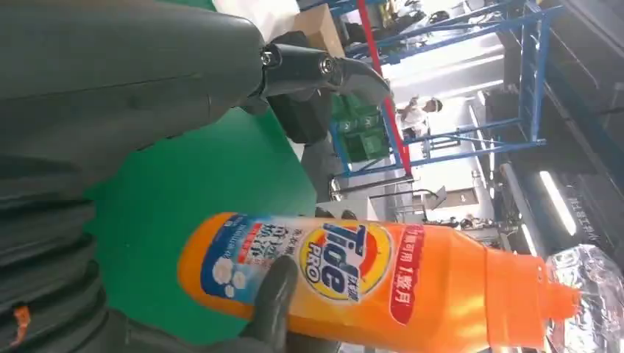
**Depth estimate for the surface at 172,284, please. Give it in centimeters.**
~40.3 centimeters.

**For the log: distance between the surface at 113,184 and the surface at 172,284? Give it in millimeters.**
~144 millimeters.

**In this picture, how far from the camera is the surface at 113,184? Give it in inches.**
~14.1 inches.

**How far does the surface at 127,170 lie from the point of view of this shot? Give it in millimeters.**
~379 millimeters.

